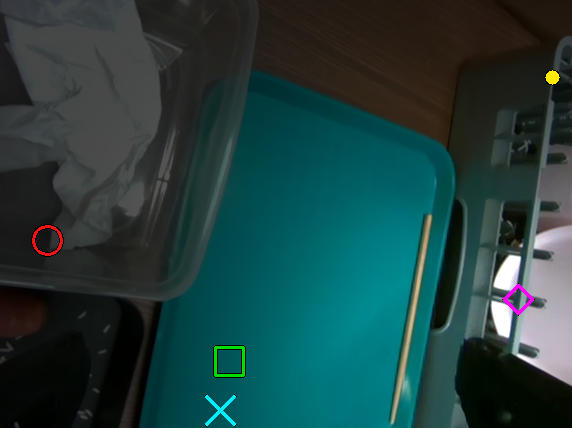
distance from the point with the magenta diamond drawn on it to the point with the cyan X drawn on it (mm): 297
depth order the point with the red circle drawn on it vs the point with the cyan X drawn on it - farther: point with the cyan X drawn on it
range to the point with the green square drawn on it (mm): 335
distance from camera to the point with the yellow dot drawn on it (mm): 380
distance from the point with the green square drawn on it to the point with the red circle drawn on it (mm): 176
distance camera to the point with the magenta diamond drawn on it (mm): 376
